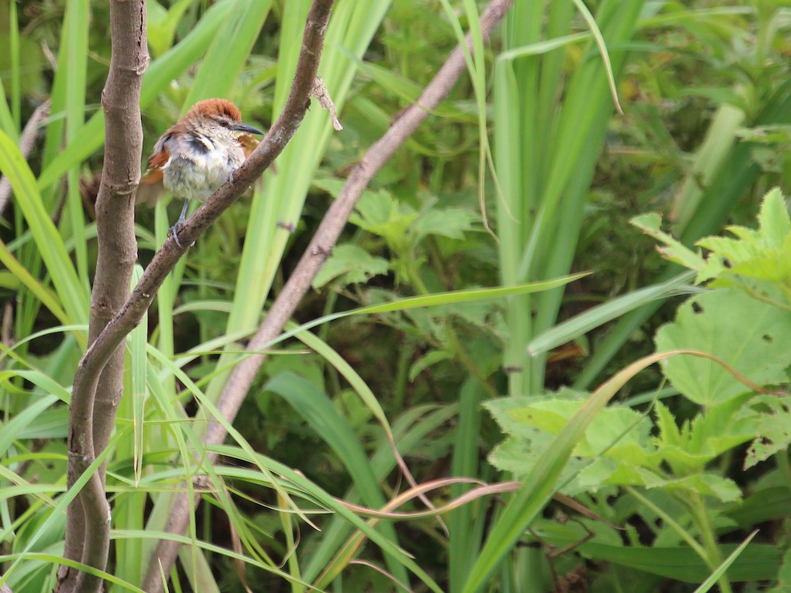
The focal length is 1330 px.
Range to the serrated green leaf at (730, 343) in millimeters? Leave out the unit.
857
What's the z-distance of the bird at (197, 155) from the camera in millimeters? Leave out the unit.
748
